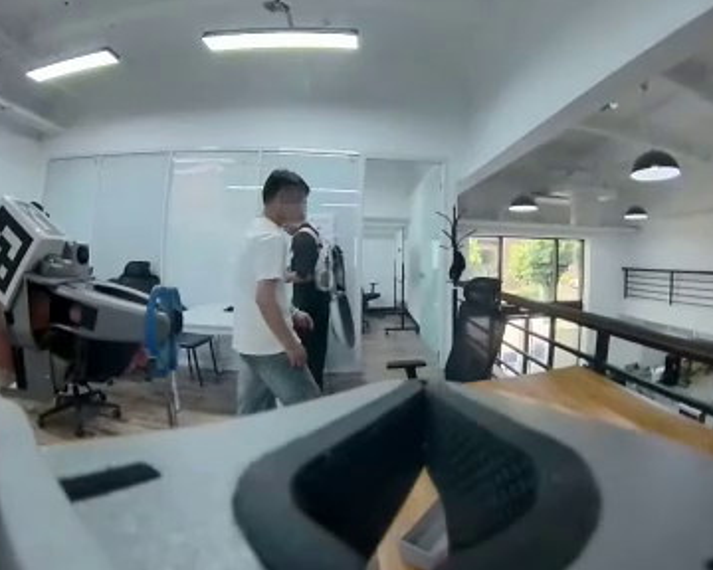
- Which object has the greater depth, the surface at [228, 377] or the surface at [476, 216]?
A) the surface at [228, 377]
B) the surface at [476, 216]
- B)
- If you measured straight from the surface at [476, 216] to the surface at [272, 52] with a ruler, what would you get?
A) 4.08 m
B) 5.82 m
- A)
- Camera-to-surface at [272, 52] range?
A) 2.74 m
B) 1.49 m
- A)
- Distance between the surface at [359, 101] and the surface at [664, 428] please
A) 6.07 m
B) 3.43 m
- B)
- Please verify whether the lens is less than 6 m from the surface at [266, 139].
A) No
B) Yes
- B)
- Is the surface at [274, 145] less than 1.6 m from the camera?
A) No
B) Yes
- A)
